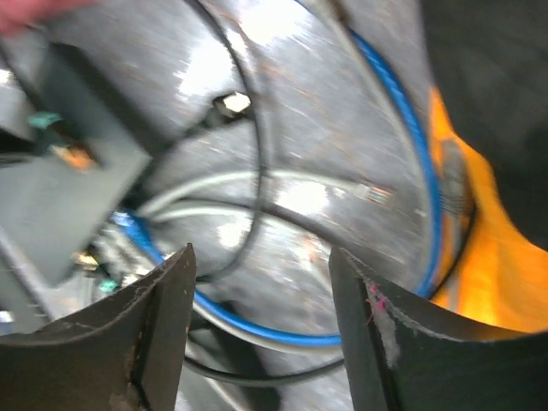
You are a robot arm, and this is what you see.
Camera distance of the spot at pixel (525,222)?
about 13.2 centimeters

Camera distance of the spot at pixel (399,54)?
about 19.8 centimeters

Camera distance of the spot at pixel (82,325)?
about 7.5 centimeters

